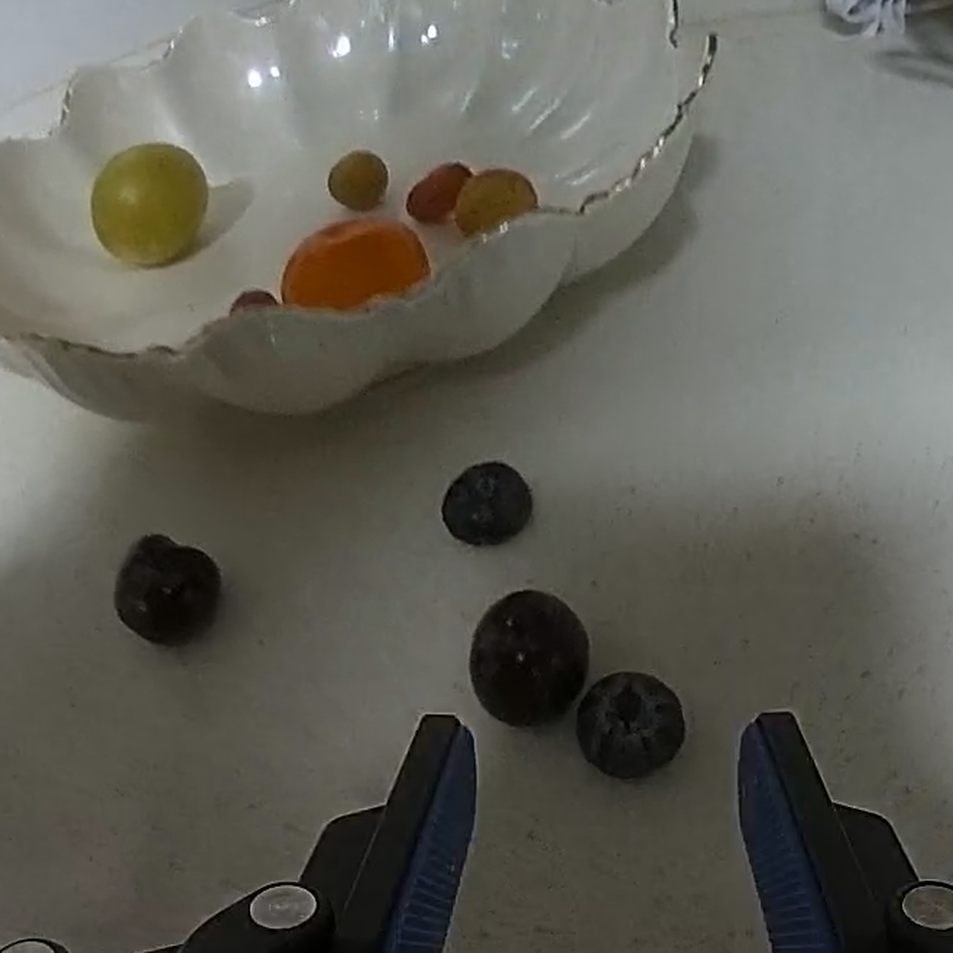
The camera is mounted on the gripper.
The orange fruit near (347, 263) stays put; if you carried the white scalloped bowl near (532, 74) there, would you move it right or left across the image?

left

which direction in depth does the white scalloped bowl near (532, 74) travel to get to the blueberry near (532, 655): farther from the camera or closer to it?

closer

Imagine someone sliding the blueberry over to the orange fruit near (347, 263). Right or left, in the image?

left

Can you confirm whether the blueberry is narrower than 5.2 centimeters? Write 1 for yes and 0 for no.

1

